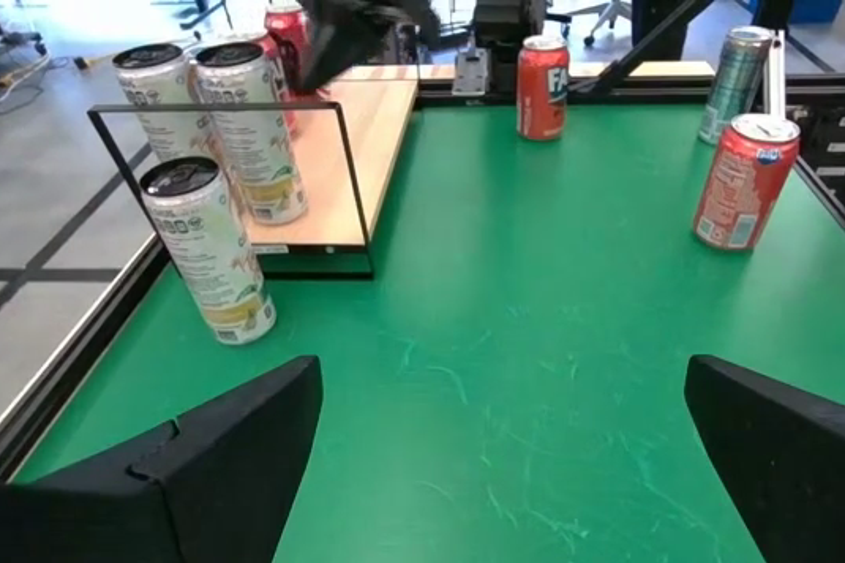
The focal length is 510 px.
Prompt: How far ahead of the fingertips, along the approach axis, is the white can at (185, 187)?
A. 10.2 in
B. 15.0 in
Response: A.

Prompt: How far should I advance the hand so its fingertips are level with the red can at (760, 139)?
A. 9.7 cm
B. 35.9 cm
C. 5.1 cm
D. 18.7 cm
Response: B.

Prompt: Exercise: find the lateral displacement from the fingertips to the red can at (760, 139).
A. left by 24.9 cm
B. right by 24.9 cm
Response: B.

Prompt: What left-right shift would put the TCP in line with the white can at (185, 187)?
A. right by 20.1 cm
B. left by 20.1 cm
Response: B.

